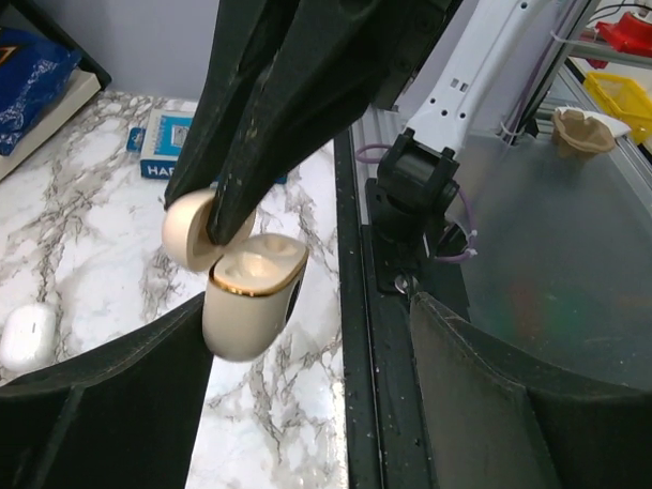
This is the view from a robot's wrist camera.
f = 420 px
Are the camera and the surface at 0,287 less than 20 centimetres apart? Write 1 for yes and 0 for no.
0
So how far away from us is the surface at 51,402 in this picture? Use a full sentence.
The surface at 51,402 lies at roughly 6.1 centimetres from the camera.
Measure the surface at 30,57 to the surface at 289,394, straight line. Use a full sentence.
The segment joining the surface at 30,57 and the surface at 289,394 has a length of 52.9 centimetres.
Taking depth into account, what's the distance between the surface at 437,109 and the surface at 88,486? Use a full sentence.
The segment joining the surface at 437,109 and the surface at 88,486 has a length of 42.9 centimetres.
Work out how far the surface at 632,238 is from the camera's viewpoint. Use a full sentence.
The surface at 632,238 lies at roughly 64.4 centimetres from the camera.
